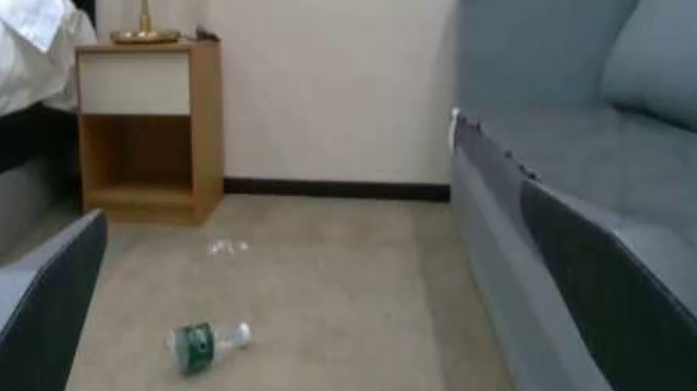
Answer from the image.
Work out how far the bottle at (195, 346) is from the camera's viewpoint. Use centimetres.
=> roughly 96.1 centimetres
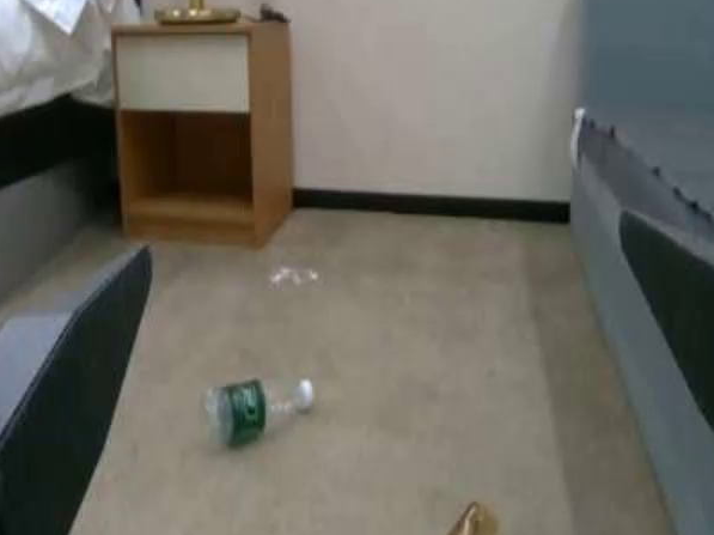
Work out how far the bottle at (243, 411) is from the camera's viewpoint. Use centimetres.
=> roughly 85.1 centimetres
